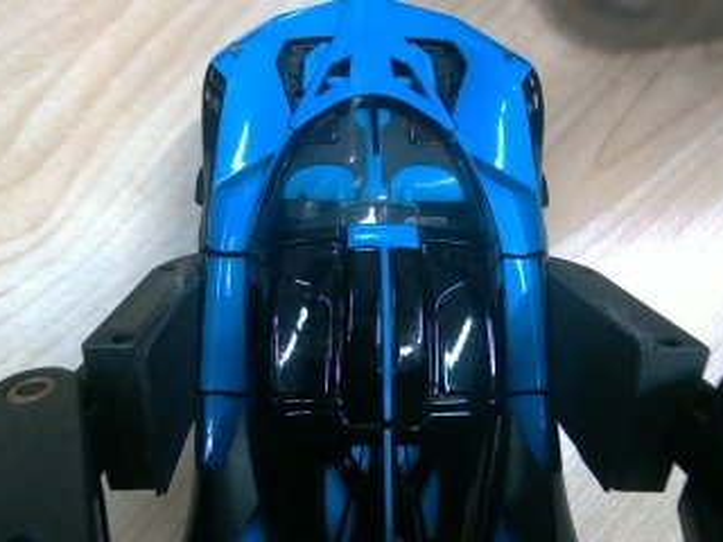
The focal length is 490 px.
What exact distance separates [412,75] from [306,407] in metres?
0.06

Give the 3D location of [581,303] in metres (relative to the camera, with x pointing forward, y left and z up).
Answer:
(0.081, -0.035, -0.005)

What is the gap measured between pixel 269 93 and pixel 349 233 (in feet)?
0.10

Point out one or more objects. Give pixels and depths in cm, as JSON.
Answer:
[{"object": "blue toy car", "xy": [376, 226], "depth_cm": 7.9}]

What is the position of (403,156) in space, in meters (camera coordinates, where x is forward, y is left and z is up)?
(0.083, -0.007, 0.019)

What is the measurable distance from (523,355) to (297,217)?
44 mm

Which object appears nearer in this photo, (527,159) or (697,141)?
(527,159)

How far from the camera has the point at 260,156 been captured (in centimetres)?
8.3

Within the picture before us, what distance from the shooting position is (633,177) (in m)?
0.14

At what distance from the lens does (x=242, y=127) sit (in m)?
0.08

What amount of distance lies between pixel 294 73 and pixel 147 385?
58 millimetres

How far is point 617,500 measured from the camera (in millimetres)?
119

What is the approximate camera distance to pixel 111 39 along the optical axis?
141mm

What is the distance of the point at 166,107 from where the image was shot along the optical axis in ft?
0.45

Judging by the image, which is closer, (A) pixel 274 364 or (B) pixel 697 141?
(A) pixel 274 364

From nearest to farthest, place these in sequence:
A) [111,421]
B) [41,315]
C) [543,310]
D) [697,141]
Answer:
[111,421] → [543,310] → [41,315] → [697,141]

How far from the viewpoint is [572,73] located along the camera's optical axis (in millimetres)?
146

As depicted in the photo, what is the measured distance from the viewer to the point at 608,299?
0.08 meters
